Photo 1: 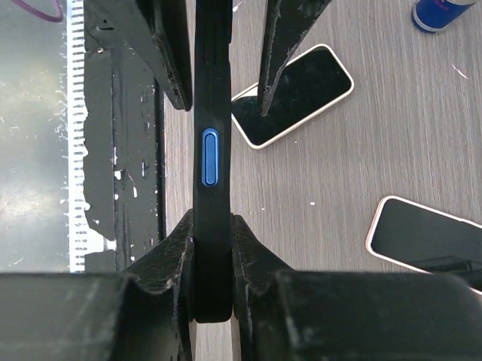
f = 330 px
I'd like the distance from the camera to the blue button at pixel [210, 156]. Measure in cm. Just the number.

10.4

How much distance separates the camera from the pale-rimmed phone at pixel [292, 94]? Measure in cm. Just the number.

41.6

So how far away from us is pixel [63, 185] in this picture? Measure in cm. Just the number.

43.8

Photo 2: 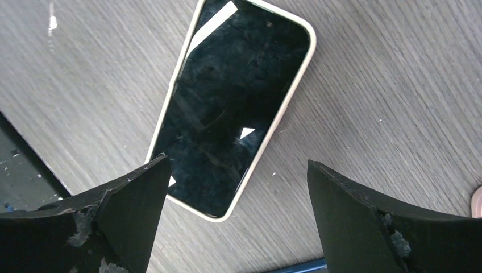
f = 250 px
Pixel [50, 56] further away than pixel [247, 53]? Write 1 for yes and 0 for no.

1

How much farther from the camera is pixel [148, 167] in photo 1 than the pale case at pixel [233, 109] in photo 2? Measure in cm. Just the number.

27.3

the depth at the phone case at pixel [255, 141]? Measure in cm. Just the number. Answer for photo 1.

41.6

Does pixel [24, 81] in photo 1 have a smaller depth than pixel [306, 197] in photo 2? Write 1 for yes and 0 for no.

0

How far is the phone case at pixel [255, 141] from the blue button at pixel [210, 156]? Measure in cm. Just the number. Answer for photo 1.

31.6

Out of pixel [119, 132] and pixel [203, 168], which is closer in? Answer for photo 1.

pixel [203, 168]

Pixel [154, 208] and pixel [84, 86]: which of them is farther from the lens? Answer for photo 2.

pixel [84, 86]

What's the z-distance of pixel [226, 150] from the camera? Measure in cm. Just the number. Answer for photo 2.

16.9

